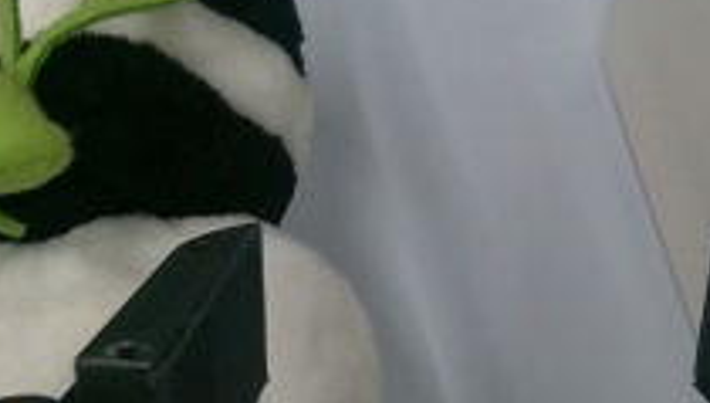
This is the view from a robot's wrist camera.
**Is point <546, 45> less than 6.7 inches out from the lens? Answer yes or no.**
no

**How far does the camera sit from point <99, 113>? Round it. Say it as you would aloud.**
seven inches

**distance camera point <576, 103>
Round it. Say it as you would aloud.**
eleven inches

